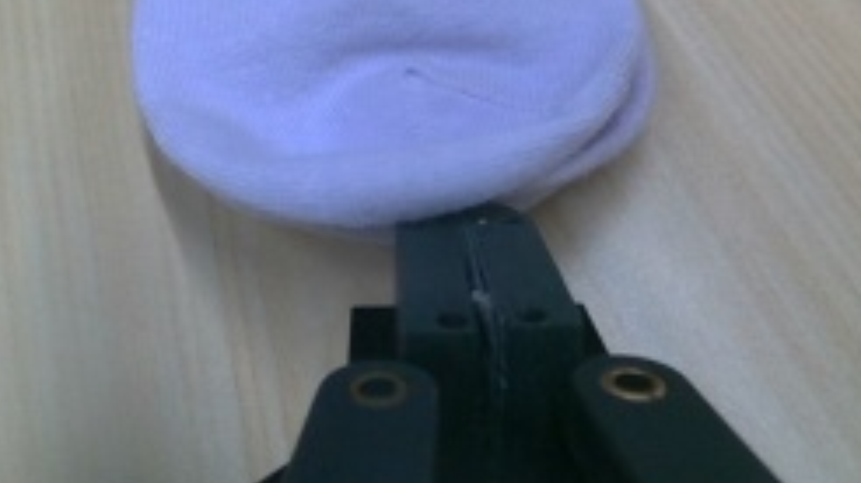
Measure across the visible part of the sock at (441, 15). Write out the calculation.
True size ≈ 8.2 cm
Edge pixels: (138, 15), (638, 15)
Size in pixels = 638 - 138 = 500 px
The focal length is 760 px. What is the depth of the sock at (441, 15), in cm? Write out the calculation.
Distance = focal length * true size / size in pixels = 760 * 8.2 / 500 = 12.5 cm
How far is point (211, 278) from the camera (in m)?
0.122
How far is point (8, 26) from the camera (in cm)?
15.4
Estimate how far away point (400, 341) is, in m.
0.072
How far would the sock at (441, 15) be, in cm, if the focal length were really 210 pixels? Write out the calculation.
Distance = focal length * true size / size in pixels = 210 * 8.2 / 500 = 3.4 cm
